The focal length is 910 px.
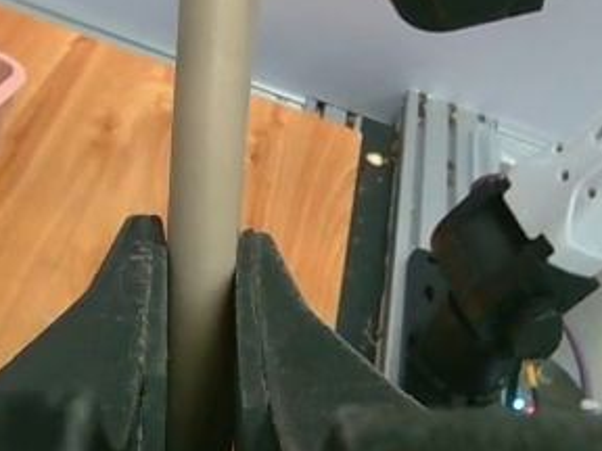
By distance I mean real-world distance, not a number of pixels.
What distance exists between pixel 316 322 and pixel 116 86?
0.652 metres

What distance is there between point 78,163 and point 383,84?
0.333 meters

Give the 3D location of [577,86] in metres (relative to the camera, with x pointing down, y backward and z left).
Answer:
(-0.128, -0.838, -0.250)

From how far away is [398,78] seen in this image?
85.8 cm

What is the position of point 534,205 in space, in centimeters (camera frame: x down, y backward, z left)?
(-1.2, -51.7, -12.8)

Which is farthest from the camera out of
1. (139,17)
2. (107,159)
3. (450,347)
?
(139,17)

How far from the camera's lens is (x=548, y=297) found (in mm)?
534

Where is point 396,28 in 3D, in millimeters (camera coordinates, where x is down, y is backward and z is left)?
(-180, -820, -85)

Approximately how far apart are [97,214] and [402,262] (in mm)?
231

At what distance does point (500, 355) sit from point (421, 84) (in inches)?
14.38

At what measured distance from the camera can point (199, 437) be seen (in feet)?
0.400

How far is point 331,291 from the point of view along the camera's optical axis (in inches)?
25.62

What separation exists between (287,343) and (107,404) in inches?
0.95

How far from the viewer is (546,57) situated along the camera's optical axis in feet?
2.698

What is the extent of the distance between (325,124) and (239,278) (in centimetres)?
66.9

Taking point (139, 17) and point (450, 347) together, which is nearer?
point (450, 347)

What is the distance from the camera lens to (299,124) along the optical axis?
2.527 ft

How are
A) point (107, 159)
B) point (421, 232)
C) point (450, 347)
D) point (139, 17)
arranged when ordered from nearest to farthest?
1. point (450, 347)
2. point (107, 159)
3. point (421, 232)
4. point (139, 17)

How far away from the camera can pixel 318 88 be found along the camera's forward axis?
0.873 m

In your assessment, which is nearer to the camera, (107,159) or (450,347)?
(450,347)

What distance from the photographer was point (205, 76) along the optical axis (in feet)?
0.396

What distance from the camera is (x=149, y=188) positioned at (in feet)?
2.163
